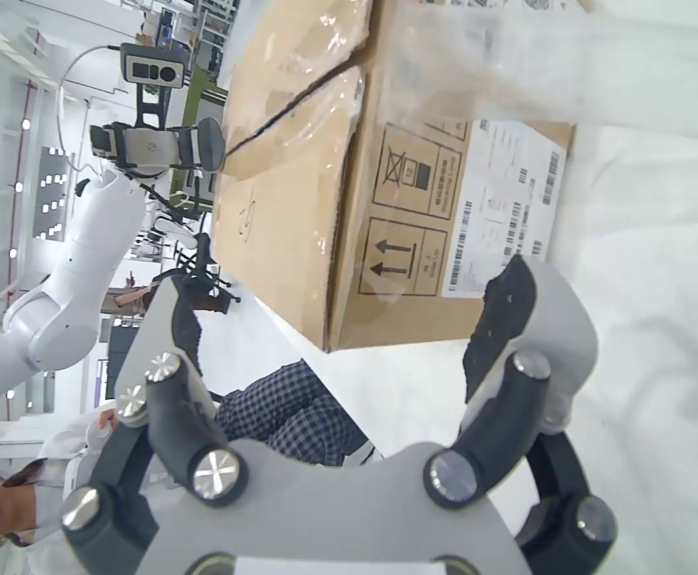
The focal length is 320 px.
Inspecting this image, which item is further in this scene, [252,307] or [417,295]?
[252,307]

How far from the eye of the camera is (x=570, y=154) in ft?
0.653

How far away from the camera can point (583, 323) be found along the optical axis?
0.263 feet

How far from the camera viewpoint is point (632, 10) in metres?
0.162

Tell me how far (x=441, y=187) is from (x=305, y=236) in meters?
0.068

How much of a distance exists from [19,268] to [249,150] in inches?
290.66

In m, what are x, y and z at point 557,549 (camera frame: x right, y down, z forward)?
(0.040, 0.051, 0.059)

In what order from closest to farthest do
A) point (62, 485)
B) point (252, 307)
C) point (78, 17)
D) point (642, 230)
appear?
point (642, 230), point (62, 485), point (252, 307), point (78, 17)

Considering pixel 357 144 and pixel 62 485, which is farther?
pixel 62 485

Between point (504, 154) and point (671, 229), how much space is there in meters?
0.100

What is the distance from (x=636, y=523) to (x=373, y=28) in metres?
0.282

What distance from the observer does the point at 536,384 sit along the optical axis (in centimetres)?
7.2

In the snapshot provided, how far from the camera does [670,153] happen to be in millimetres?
154

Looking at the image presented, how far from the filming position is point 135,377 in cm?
8.3

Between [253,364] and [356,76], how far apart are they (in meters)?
2.543

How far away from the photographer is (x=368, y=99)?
0.371 feet

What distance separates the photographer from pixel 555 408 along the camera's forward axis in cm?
7.7

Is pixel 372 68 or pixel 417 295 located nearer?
pixel 372 68

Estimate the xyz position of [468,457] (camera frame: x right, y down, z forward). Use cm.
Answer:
(2.3, 3.4, 6.4)

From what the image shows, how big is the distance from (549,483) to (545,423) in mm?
14

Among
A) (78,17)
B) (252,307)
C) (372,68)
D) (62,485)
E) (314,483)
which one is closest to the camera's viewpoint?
(314,483)

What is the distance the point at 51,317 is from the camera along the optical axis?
45.3 cm

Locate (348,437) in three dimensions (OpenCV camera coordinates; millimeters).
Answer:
(-7, 394, 839)
